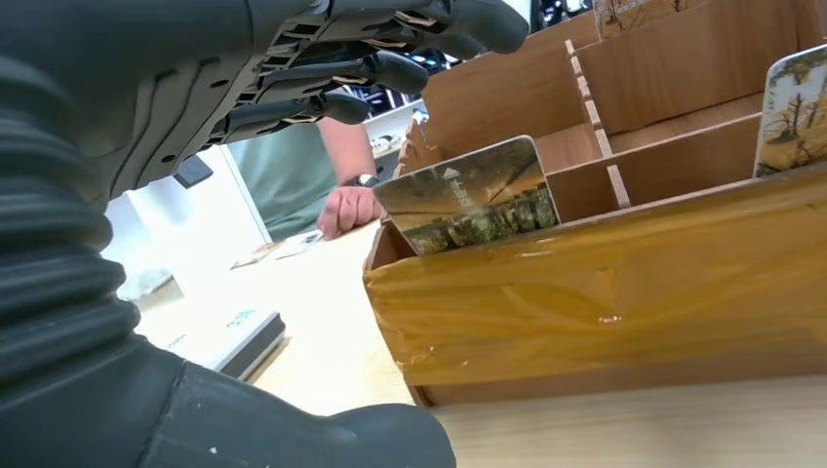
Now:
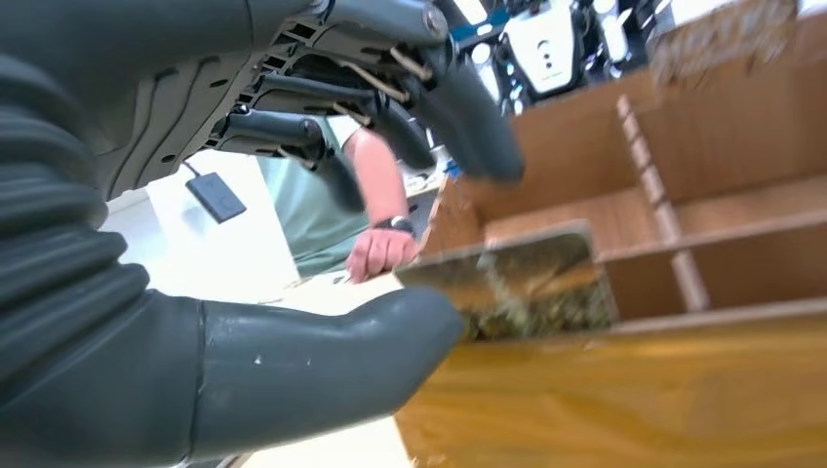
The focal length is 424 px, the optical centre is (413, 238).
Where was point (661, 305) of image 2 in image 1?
[598, 208]
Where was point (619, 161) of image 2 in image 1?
[569, 98]
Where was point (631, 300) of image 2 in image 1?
[573, 207]
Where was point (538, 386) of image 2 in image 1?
[500, 280]
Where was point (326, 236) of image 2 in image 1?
[294, 199]
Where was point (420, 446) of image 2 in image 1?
[403, 348]
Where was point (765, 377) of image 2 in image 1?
[673, 251]
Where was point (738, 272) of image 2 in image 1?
[659, 176]
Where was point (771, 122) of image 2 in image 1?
[696, 54]
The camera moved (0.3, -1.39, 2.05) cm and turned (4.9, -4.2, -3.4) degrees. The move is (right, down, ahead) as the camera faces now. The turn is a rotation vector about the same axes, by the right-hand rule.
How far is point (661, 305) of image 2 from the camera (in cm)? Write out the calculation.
In image 1: (598, 208)
Lens distortion: small
Corrected for the turn = (598, 208) rotated by (-4.9, 4.2, 3.4) degrees = (636, 256)
Parallax in y = 256 − 305 = -49 px
Pixels from centre = 256 − 238 = 18 px
Depth = (focal length × move down − pixels from centre × move ahead) / parallax = (424 × (-1.39) − 18 × 2.05) / (-49) = (-589.36 − 36.9) / (-49) = -626.26 / (-49) = 12.8 cm
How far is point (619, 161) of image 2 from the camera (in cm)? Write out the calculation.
In image 1: (569, 98)
Lens distortion: small
Corrected for the turn = (569, 98) rotated by (-4.9, 4.2, 3.4) degrees = (608, 144)
Parallax in y = 144 − 161 = -17 px
Pixels from centre = 144 − 238 = -94 px
Depth = (focal length × move down − pixels from centre × move ahead) / parallax = (424 × (-1.39) − (-94) × 2.05) / (-17) = (-589.36 − (-192.7)) / (-17) = -396.66 / (-17) = 23.3 cm
